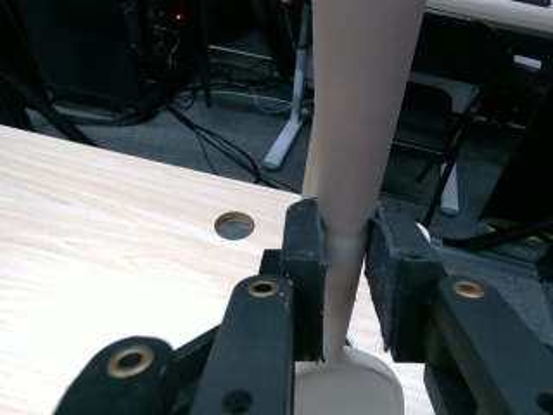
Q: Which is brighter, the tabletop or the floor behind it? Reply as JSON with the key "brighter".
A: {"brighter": "tabletop"}
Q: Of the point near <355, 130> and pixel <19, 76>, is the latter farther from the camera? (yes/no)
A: yes
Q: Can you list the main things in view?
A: In view are a black gripper, a beige post with a base, a table with a round hole, some cables on the floor and a dark chair.
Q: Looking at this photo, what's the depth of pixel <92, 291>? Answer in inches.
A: About 16.3 inches from the camera.
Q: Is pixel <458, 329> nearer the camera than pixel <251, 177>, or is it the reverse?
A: I'd say pixel <458, 329>.
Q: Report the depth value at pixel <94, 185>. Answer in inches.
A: 21.1 inches from the camera.
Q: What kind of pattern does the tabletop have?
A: The tabletop has a light wood-grain pattern.
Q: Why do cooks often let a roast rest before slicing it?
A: Resting helps the meat keep more of its juices when it is cut.
